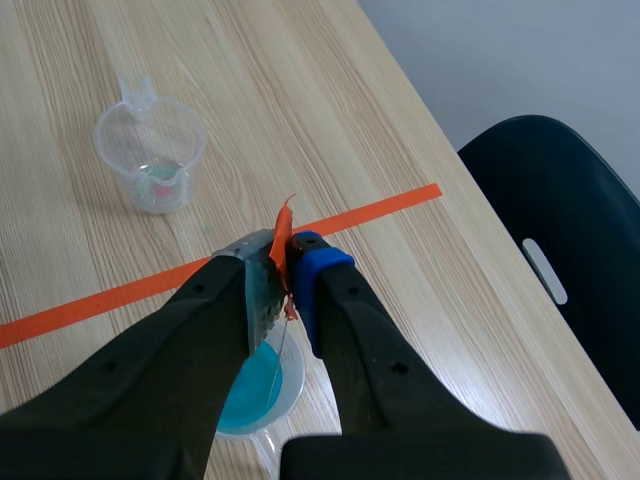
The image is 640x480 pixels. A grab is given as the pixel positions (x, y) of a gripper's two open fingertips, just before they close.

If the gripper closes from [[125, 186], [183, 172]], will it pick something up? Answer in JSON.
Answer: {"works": false, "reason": "too_narrow"}

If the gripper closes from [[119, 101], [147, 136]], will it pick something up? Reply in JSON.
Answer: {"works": true}

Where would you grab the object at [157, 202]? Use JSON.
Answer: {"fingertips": [[82, 150], [130, 153]]}

